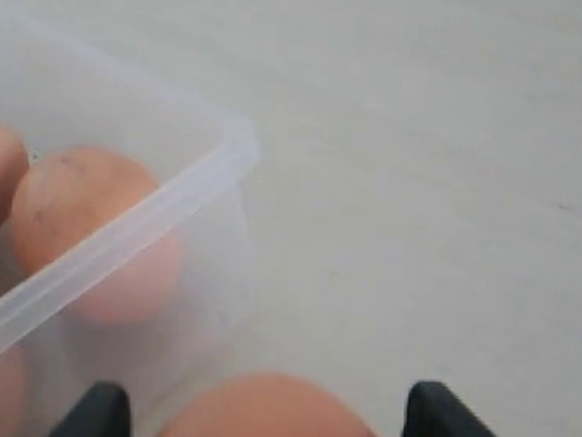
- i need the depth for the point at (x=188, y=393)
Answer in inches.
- ~7.8 in.
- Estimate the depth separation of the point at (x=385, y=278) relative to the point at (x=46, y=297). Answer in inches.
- ~2.7 in.
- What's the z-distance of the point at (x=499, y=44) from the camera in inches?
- ~12.1 in.
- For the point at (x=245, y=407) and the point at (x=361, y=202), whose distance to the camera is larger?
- The point at (x=361, y=202).
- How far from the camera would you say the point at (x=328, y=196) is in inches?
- ~9.9 in.
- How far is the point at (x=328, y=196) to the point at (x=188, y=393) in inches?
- ~3.3 in.
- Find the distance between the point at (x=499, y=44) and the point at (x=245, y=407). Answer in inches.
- ~9.4 in.
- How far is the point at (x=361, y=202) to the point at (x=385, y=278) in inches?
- ~1.4 in.
